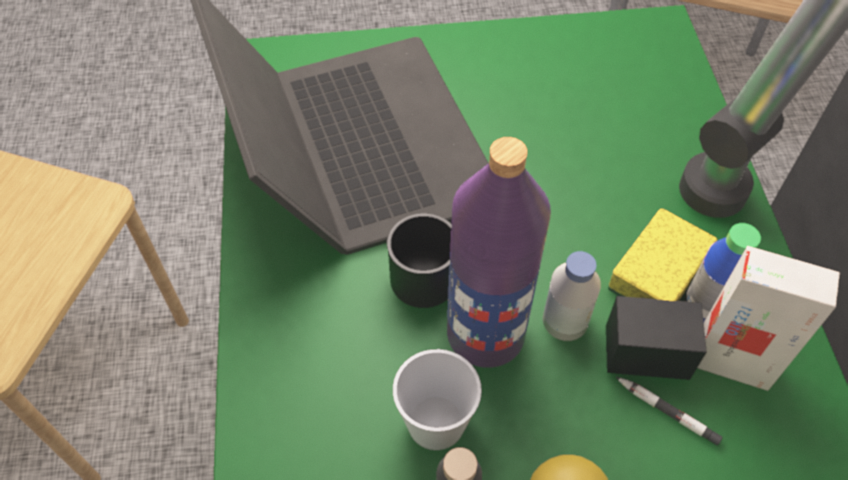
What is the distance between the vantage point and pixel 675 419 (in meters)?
0.874

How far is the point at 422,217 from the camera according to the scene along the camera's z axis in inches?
36.99

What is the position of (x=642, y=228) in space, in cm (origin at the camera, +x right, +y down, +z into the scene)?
(26.6, -1.4, 101.9)

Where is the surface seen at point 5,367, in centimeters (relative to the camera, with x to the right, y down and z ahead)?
(-65.9, 20.1, 131.8)

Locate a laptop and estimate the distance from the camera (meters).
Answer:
(345, 133), 1.089 meters

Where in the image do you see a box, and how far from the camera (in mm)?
(655, 338), 859 mm

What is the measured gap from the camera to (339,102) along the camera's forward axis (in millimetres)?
1120

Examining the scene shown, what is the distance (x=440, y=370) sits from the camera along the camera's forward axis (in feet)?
2.799

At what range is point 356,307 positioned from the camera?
0.957 m

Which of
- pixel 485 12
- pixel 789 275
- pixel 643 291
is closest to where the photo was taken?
pixel 789 275

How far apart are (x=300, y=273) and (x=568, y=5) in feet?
5.805

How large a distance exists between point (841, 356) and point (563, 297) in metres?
0.915

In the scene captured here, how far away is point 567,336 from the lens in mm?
924

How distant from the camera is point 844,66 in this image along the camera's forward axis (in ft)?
7.676

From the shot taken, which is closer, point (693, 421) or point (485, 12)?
point (693, 421)

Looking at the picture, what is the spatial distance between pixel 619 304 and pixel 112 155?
165.7 centimetres

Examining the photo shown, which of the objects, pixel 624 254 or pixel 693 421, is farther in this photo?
pixel 624 254

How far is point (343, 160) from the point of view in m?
1.063

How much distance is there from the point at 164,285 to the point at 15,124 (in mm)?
837
